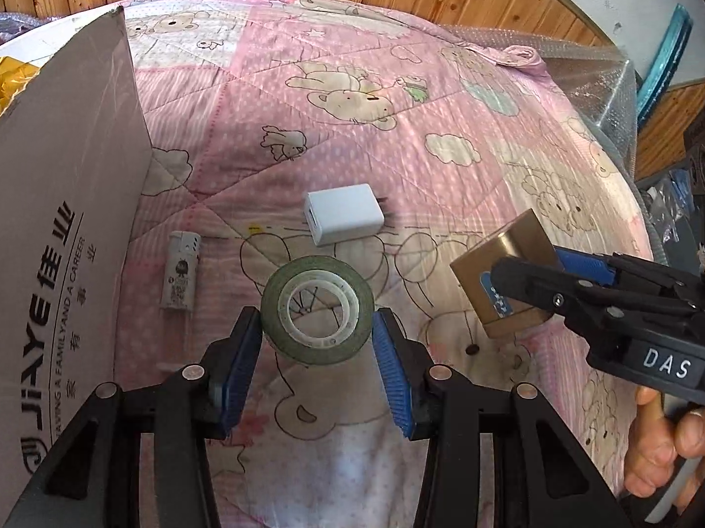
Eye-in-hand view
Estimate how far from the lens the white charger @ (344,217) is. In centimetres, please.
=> 18.1 centimetres.
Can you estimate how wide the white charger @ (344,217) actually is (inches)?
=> 1.8 inches.
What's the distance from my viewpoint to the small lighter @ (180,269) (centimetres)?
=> 15.7 centimetres.
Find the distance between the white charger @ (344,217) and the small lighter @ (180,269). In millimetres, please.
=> 100 millimetres.
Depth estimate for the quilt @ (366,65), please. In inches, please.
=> 12.5 inches.
